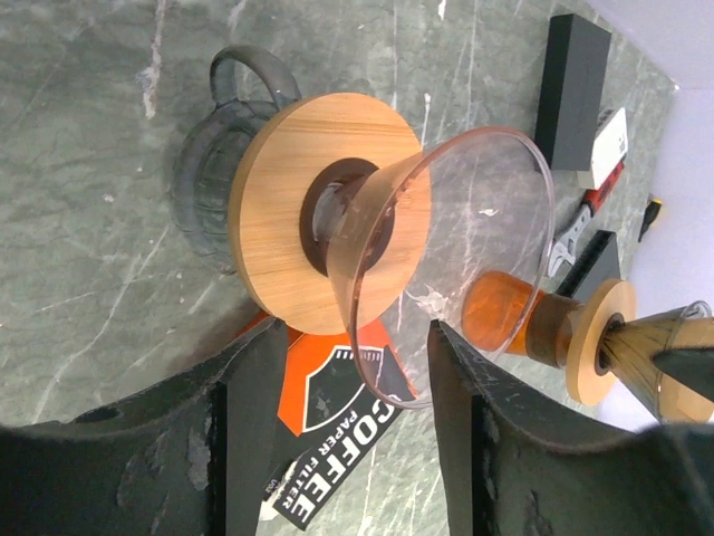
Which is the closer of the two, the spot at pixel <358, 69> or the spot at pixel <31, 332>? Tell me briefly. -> Looks like the spot at pixel <31, 332>.
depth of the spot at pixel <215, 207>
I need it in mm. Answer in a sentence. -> It's roughly 253 millimeters from the lens.
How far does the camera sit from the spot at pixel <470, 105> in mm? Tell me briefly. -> Depth: 448 millimeters.
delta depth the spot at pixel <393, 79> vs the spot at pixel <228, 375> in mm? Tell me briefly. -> 285 millimeters behind.
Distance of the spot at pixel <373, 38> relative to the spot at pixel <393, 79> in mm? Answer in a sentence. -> I get 35 millimeters.
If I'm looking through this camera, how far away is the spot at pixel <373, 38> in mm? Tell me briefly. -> Close to 358 millimeters.
